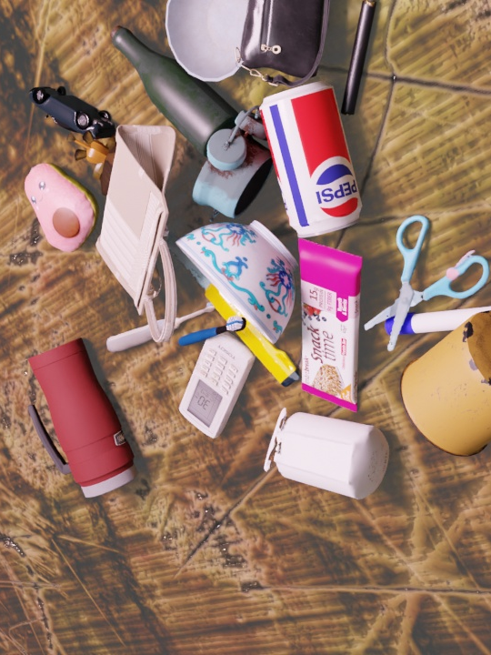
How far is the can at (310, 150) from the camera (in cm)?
78.1
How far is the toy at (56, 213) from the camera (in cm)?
102.3
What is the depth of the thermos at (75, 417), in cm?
110.8
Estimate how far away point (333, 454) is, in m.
0.845
